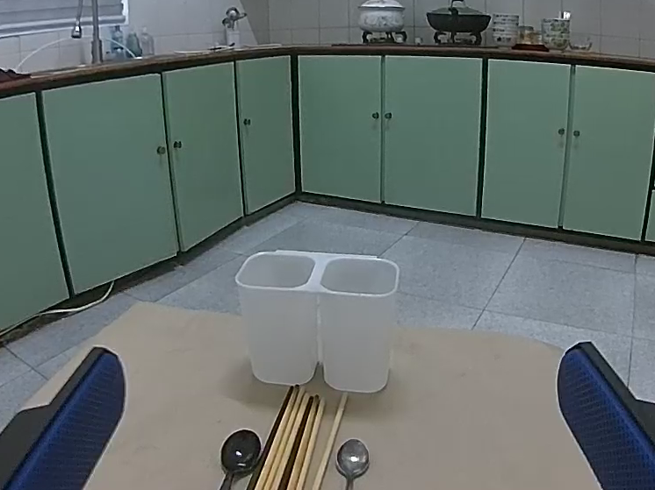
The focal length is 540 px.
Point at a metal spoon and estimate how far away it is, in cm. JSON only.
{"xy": [352, 458], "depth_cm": 42.7}
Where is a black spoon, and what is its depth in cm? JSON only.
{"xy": [241, 454], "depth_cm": 41.4}
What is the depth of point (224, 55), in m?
2.119
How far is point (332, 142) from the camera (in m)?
2.579
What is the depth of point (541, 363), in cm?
54.9
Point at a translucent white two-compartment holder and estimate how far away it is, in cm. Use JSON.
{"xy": [313, 308], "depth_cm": 48.7}
